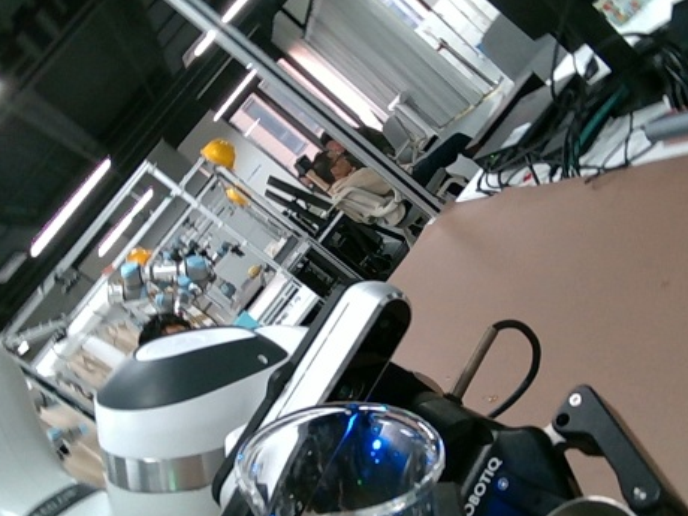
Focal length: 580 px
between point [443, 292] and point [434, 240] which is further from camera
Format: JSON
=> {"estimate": "point [434, 240]"}
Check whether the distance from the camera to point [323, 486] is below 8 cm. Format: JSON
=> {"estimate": false}
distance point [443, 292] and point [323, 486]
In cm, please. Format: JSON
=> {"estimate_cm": 86}
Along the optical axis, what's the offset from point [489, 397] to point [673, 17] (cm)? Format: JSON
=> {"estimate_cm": 17}
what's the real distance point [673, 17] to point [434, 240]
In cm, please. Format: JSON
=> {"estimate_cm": 63}
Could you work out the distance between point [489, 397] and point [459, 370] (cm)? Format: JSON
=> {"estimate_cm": 11}
